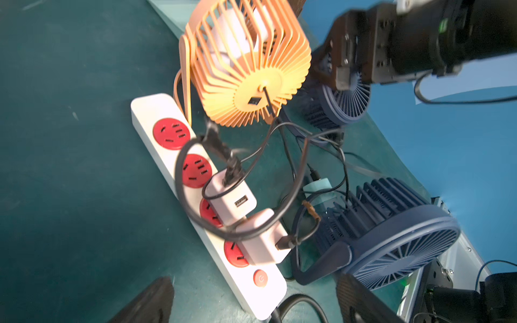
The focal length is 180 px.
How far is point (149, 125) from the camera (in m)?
0.176
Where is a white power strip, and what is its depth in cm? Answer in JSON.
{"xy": [153, 108], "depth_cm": 18.3}
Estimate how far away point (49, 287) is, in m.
0.133
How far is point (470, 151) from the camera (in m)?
0.406
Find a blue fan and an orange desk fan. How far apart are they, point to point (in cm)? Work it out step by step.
Blue fan: pixel (383, 232), depth ≈ 16.1 cm
Orange desk fan: pixel (245, 49), depth ≈ 15.4 cm
Difference across the image ≈ 19.2 cm
Depth difference = 16.1 - 15.4 = 0.7 cm
Total distance = √(difference across the image² + depth difference²) = √(19.2² + 0.7²) = 19.2 cm
